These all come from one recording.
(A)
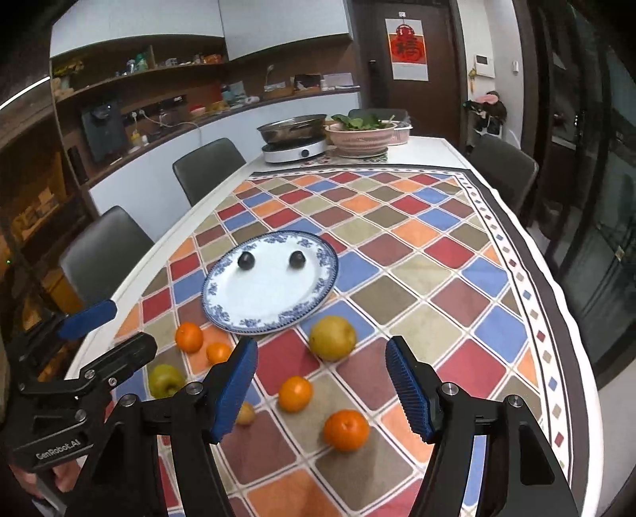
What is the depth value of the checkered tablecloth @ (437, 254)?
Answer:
36.0 cm
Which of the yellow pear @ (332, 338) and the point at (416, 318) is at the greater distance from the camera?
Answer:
the point at (416, 318)
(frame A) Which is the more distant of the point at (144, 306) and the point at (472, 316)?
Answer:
the point at (144, 306)
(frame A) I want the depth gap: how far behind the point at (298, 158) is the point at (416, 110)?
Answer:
102.5 cm
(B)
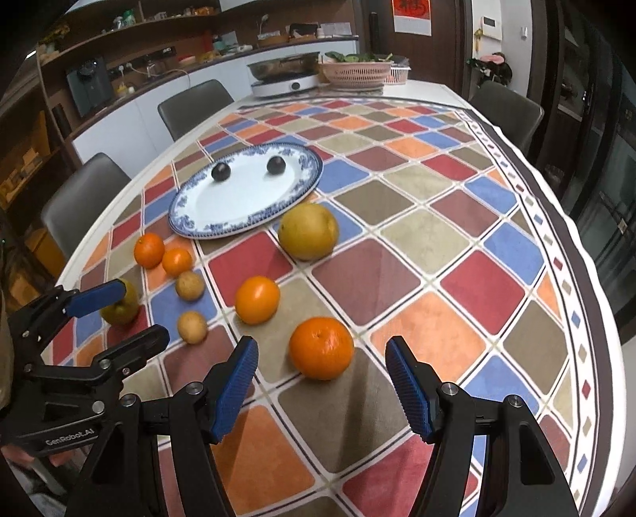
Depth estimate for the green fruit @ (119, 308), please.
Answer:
17.4 cm
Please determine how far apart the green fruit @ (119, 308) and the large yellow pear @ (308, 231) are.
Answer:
19.4 cm
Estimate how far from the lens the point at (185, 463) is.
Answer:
4.2 cm
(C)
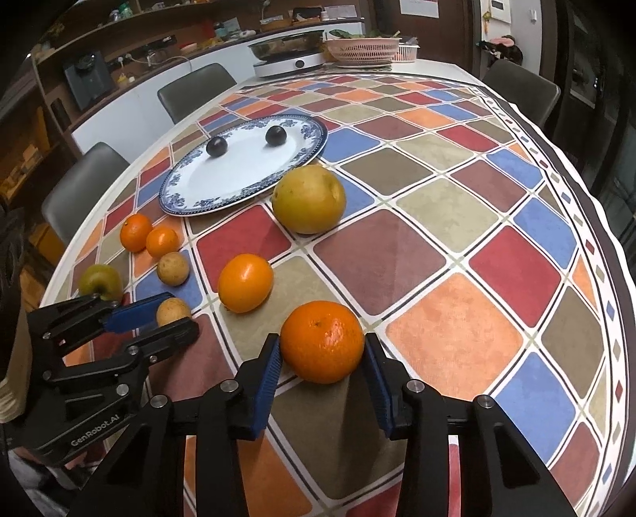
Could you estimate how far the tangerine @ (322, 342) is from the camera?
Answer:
9.8 cm
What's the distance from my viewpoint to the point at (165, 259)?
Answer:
15.7 cm
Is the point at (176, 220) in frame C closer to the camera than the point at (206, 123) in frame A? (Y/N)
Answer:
Y
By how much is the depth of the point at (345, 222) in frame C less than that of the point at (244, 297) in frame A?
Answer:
16.7 cm
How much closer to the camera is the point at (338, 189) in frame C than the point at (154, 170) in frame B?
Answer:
28.0 cm
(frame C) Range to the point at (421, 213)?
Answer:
17.4 cm
